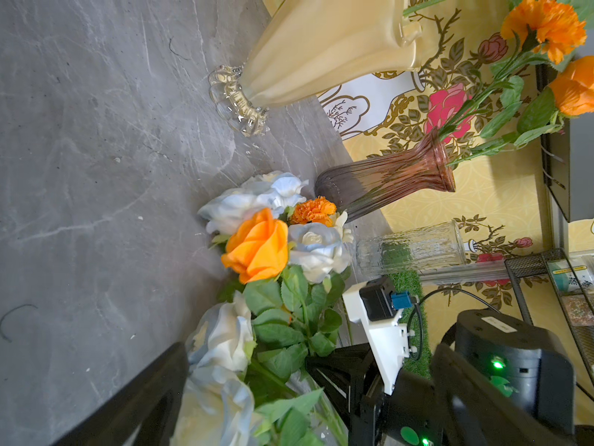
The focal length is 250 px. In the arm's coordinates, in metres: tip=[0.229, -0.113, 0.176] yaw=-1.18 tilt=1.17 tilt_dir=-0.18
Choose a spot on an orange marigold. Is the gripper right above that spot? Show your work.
Orange marigold: pixel (550, 17)
Going straight down, the gripper lands at: (128, 345)
Error right in the picture ≈ 0.178 m
Error up in the picture ≈ 0.271 m
Picture right, in the arm's axes = (cos(yaw), sin(yaw)) = (cos(-1.18), sin(-1.18)) = (0.381, -0.925)
Picture up, in the arm's axes = (-sin(yaw), cos(yaw)) = (0.925, 0.381)
Move = error right * picture right + error up * picture up = 0.178 * (0.381, -0.925) + 0.271 * (0.925, 0.381) = (0.318, -0.061) m
New position = tip + move = (0.229, -0.113) + (0.318, -0.061) = (0.547, -0.174) m
Distance to move = sqrt(0.318^2 + (-0.061)^2) = 0.324 m
Lined up (within 0.02 m)? 0.324 >= 0.02, so no
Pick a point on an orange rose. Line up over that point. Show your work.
Orange rose: pixel (257, 248)
Going straight down, the gripper lands at: (128, 345)
Error right in the picture ≈ 0.056 m
Error up in the picture ≈ 0.072 m
Picture right, in the arm's axes = (cos(yaw), sin(yaw)) = (cos(-1.18), sin(-1.18)) = (0.381, -0.925)
Picture up, in the arm's axes = (-sin(yaw), cos(yaw)) = (0.925, 0.381)
Move = error right * picture right + error up * picture up = 0.056 * (0.381, -0.925) + 0.072 * (0.925, 0.381) = (0.088, -0.024) m
New position = tip + move = (0.229, -0.113) + (0.088, -0.024) = (0.317, -0.137) m
Distance to move = sqrt(0.088^2 + (-0.024)^2) = 0.091 m
Lined up before moving (within 0.02 m)? 0.091 >= 0.02, so no
